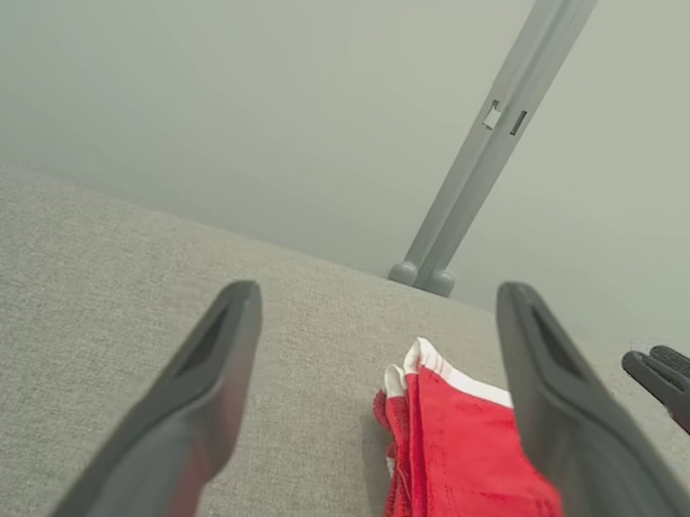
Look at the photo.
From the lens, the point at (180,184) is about seventy-eight centimetres away.
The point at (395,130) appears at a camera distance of seventy-seven centimetres.
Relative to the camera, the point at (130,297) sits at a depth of thirty-six centimetres.
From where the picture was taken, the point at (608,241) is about eighty-nine centimetres away.
